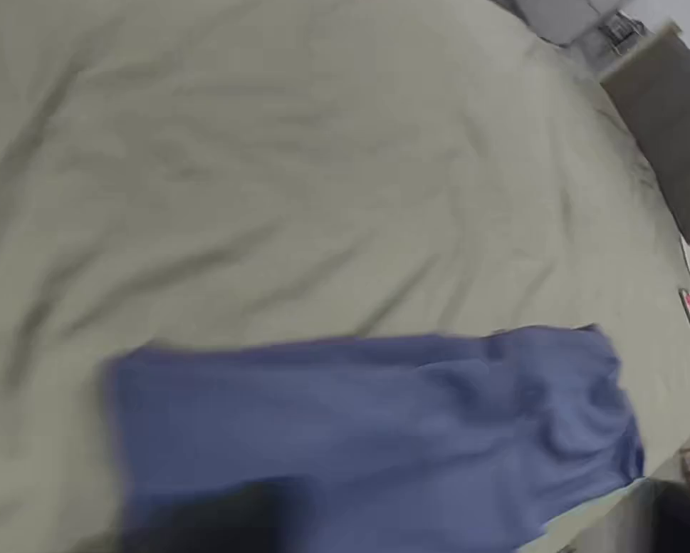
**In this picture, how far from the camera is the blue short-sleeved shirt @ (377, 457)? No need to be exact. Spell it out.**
two hundred six millimetres

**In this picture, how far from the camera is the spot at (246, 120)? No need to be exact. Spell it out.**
three hundred millimetres

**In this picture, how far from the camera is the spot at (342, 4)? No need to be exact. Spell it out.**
four hundred sixty-three millimetres

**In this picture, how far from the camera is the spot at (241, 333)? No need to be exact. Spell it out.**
two hundred twenty-five millimetres

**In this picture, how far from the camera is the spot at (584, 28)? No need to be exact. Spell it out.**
two thousand one hundred seventy-nine millimetres

